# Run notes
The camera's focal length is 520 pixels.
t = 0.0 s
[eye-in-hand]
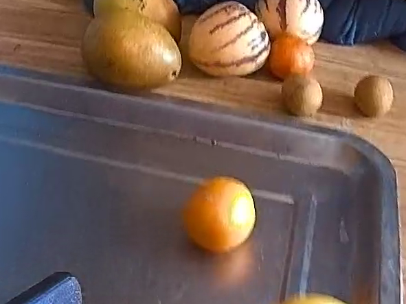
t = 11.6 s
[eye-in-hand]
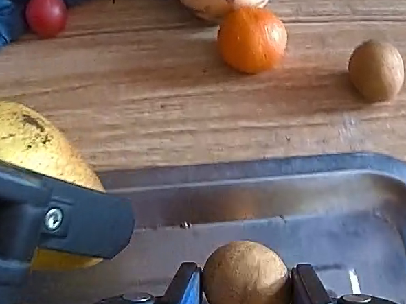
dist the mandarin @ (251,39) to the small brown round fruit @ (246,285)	132 millimeters
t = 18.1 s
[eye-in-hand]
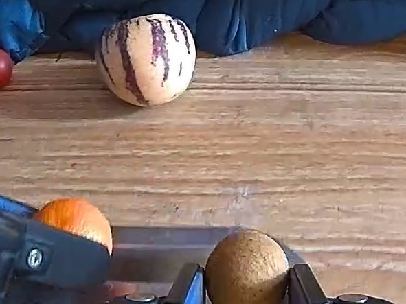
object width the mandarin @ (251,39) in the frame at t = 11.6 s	33 millimeters
